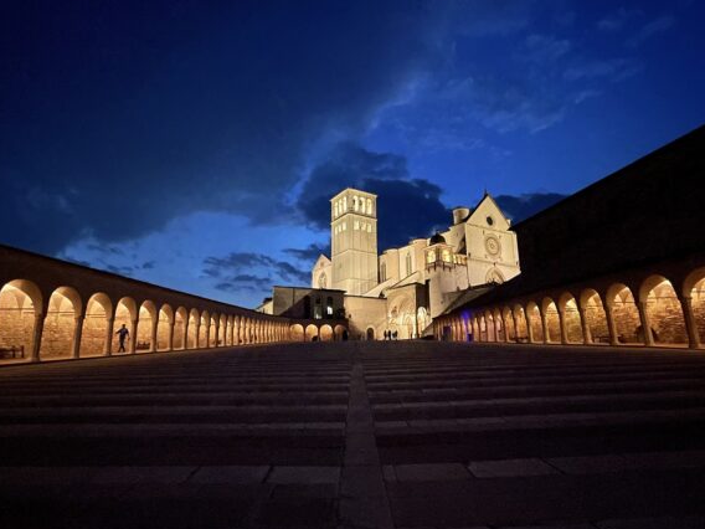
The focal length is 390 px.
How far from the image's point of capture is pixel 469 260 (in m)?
50.5

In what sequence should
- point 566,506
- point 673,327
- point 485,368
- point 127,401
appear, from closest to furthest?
point 566,506 → point 127,401 → point 485,368 → point 673,327

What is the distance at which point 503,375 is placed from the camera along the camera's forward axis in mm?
7600

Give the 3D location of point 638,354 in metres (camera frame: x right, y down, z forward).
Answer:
(8.75, 2.79, 11.95)

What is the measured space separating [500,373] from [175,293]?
2230 cm

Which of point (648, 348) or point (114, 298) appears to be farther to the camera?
point (114, 298)

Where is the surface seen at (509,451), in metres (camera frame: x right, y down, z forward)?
(1.27, 1.52, 3.12)

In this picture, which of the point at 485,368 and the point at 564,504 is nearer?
the point at 564,504

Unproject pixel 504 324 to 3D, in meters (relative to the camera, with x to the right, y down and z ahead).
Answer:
(10.17, 4.11, 26.12)

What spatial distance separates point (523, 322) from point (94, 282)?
24055 mm

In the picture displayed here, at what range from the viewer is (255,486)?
8.13 ft

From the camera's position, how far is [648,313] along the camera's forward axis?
18335mm

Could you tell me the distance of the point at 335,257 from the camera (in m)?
75.9

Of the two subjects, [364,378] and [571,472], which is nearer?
[571,472]

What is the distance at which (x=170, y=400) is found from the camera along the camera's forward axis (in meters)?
5.63

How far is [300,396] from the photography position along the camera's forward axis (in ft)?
19.3

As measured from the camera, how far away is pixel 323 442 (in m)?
3.42

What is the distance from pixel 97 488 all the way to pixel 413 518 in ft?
6.73

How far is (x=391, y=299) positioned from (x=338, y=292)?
25.8 feet

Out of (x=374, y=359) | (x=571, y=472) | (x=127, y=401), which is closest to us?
(x=571, y=472)

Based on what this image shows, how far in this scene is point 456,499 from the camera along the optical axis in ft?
7.37

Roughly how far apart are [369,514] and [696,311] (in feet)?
67.2

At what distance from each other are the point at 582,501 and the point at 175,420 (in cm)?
401
